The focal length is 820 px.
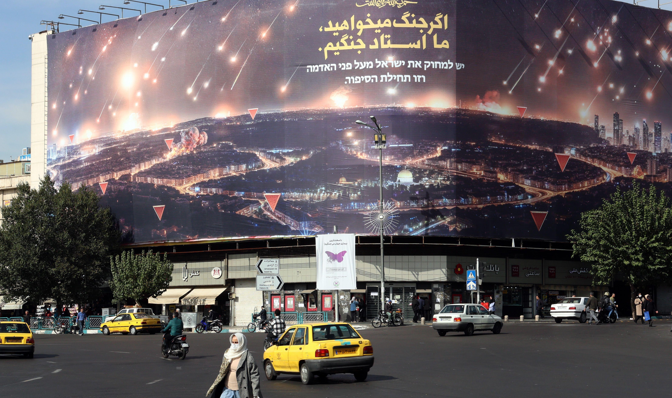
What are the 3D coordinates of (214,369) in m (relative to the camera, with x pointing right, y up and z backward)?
(-3.20, -4.50, -21.41)

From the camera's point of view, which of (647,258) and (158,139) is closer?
(647,258)

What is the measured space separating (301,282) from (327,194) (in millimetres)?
6254

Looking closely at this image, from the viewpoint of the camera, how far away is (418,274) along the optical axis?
174ft

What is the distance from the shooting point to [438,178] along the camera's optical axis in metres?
53.0

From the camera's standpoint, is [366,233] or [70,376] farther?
[366,233]

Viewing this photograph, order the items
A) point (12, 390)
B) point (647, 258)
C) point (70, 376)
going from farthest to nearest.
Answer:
point (647, 258)
point (70, 376)
point (12, 390)

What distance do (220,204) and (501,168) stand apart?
19.0m

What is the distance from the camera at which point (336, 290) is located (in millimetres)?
48004

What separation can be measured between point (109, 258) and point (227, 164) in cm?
1069

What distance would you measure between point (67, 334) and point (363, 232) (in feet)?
62.6

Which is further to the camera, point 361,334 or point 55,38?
point 55,38

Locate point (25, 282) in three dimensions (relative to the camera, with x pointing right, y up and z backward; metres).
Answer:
(-20.75, -5.60, -54.21)

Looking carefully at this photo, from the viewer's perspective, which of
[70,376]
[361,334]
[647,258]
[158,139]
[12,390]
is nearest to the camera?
[12,390]

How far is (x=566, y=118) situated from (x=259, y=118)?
2120 cm

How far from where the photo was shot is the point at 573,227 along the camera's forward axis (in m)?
56.5

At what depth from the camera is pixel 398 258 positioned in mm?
53187

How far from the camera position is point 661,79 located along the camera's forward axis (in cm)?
6139

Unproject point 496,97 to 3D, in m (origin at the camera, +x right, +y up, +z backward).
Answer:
(10.72, 6.80, -54.94)

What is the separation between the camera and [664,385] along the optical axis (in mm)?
15203

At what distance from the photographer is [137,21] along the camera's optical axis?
62306 mm

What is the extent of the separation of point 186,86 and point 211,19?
512cm

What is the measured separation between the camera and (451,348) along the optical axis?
1025 inches
